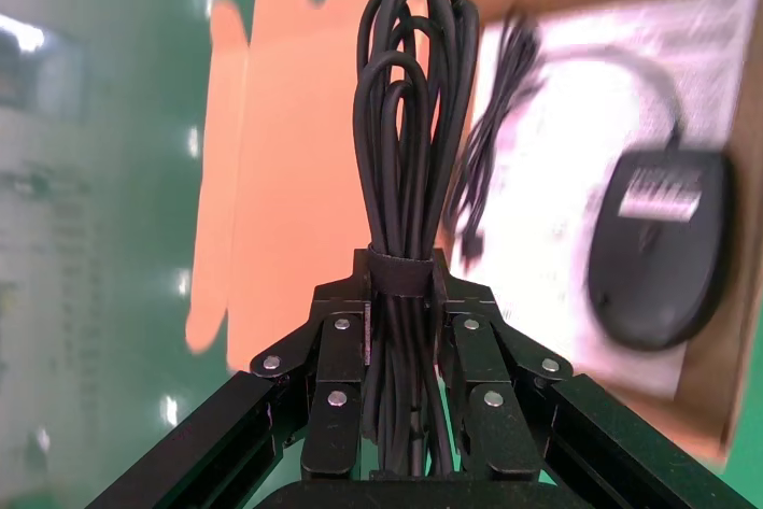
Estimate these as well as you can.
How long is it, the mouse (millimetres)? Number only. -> 104
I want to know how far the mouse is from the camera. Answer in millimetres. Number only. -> 240
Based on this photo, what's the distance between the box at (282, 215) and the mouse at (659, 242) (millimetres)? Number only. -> 306
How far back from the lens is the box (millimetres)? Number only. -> 437
